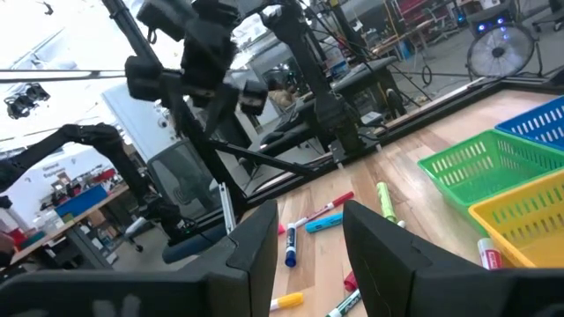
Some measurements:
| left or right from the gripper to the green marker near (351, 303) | right |
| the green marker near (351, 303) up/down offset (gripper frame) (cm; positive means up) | -20.8 |
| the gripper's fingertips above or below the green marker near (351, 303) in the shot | above |
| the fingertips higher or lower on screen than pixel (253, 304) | higher |
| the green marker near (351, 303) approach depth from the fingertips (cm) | 14.9 |
